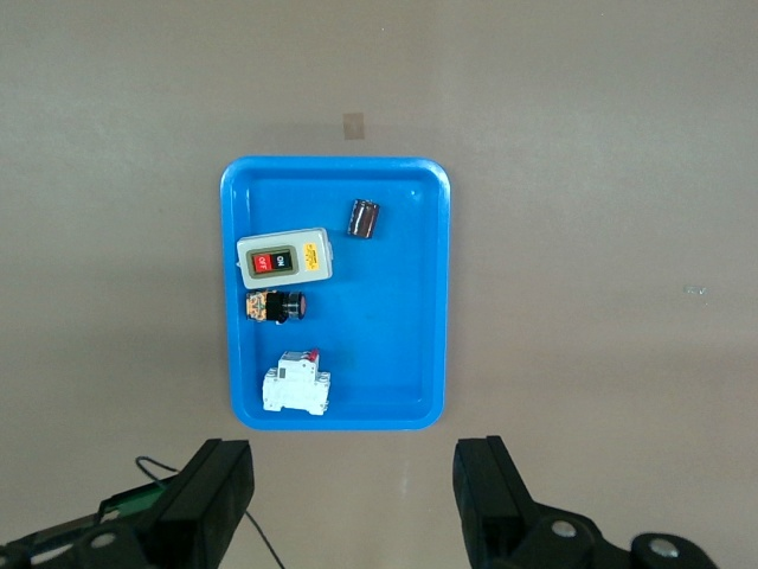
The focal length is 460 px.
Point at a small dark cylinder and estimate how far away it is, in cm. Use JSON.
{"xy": [365, 218], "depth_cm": 53.6}
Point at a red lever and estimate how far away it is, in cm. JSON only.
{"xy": [314, 356], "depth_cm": 57.0}
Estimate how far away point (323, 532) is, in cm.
63.4
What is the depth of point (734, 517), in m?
0.642
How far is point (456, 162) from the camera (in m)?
0.548
